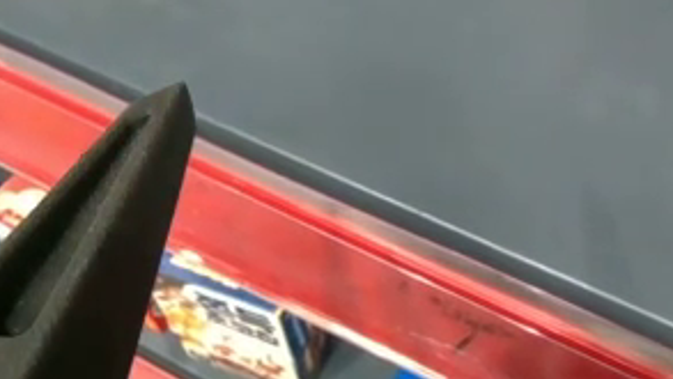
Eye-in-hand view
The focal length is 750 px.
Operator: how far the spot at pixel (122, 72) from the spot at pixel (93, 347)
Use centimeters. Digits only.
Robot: 20.4
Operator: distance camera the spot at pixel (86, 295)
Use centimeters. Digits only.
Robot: 8.7
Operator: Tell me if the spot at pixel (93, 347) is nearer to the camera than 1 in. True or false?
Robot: False.
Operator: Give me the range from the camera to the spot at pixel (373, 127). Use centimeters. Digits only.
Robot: 25.9
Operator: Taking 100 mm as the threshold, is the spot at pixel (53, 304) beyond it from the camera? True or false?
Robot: False.
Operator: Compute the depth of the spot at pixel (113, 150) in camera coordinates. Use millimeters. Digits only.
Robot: 105
